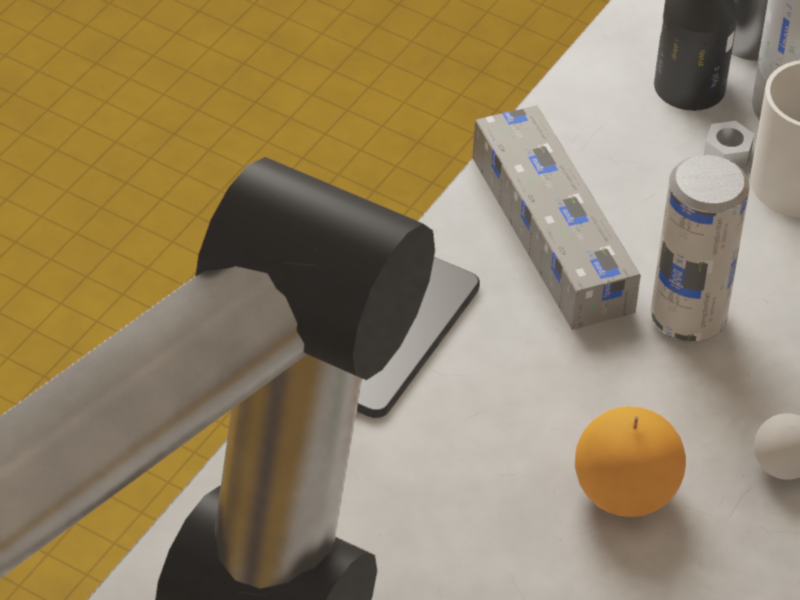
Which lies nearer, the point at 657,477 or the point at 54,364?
the point at 657,477

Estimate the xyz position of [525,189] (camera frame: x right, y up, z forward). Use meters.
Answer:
(0.088, 0.077, 2.104)

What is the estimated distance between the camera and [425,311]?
2063mm

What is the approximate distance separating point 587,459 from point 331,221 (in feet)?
1.383

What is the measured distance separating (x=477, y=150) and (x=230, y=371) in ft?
2.111

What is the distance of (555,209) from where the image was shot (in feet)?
6.863

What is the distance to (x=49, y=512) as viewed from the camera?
1533mm

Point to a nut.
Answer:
(730, 137)

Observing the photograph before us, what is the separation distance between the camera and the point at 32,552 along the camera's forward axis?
154.8 cm

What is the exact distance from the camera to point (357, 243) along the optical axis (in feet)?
5.084

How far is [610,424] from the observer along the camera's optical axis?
75.82 inches

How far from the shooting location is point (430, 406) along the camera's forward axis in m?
2.015

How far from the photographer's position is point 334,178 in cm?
350.2

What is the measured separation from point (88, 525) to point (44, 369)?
22.5 centimetres

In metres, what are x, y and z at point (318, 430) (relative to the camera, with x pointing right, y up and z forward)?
(-0.044, -0.070, 1.621)

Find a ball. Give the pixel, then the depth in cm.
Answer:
(779, 446), 195.4 cm

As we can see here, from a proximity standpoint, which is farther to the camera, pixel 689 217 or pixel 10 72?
pixel 10 72

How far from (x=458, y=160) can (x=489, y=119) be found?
1.379 metres

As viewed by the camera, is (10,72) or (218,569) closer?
(218,569)
